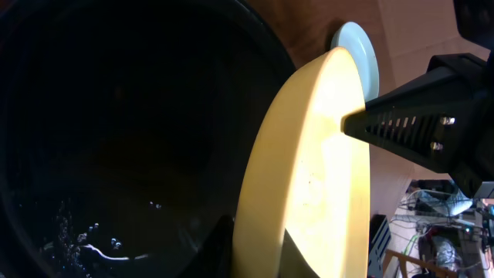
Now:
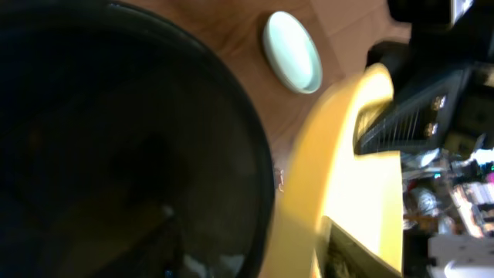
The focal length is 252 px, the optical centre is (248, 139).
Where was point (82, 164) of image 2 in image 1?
[152, 124]
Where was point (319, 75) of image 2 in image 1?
[376, 94]
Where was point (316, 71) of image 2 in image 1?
[374, 89]
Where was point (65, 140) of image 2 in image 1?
[143, 98]
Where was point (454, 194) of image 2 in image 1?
[484, 255]
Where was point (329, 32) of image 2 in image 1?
[393, 53]
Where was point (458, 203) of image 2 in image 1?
[487, 265]
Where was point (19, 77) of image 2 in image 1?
[120, 31]
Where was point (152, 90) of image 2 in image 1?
[224, 70]
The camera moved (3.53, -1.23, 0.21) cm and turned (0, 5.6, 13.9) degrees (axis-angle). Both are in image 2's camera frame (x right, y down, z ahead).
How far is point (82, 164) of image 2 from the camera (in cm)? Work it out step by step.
Same point in image 1: (152, 124)
Lens distortion: small
With the camera's turn undone = (152, 124) rotated by (0, -5.6, -13.9) degrees = (122, 151)
Disparity in x = 122 - 82 = 40 px
Pixels from centre = 122 - 248 = -126 px
Depth = (focal length * move right - pixels from centre * move ahead) / disparity = (252 * 3.53 - (-126) * 0.21) / 40 = (889.56 - (-26.46)) / 40 = 916.02 / 40 = 22.9 cm
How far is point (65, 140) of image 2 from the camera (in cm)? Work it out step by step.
Same point in image 1: (143, 98)
Lens distortion: small
With the camera's turn undone = (143, 98) rotated by (0, -5.6, -13.9) degrees = (106, 127)
Disparity in x = 106 - 65 = 41 px
Pixels from centre = 106 - 248 = -142 px
Depth = (focal length * move right - pixels from centre * move ahead) / disparity = (252 * 3.53 - (-142) * 0.21) / 41 = (889.56 - (-29.82)) / 41 = 919.38 / 41 = 22.4 cm
